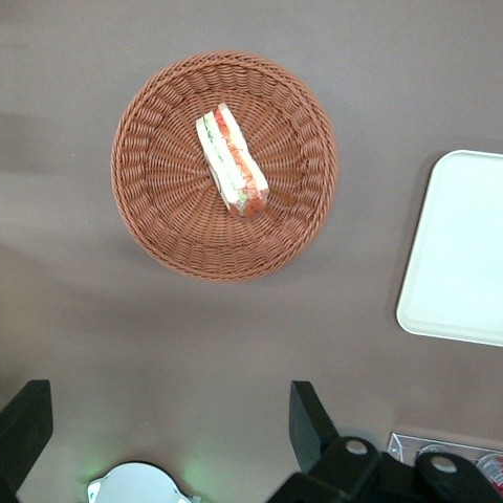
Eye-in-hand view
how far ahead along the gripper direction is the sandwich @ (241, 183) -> About 309 mm.
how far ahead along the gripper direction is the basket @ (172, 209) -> About 436 mm.
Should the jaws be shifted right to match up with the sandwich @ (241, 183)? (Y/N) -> Y.
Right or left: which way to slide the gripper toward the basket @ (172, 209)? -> Left.
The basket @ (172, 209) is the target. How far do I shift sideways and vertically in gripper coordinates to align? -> Left 31 mm, then up 50 mm.
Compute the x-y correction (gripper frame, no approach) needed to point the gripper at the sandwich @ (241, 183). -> Right 56 mm, then up 84 mm.
